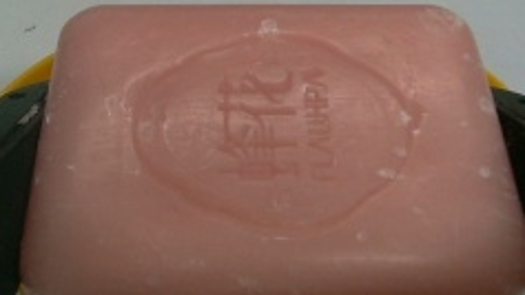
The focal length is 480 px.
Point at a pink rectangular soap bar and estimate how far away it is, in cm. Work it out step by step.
Location: (275, 174)
Edge pixels: (38, 163), (506, 163)
Size in the image = 506 − 38 = 468 px
Physical size ≈ 7.1 cm
Distance from the camera = focal length × physical size / size in the image = 480 × 7.1 / 468 = 7.3 cm
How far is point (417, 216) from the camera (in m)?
0.067
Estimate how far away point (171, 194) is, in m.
0.068
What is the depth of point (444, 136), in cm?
7.2
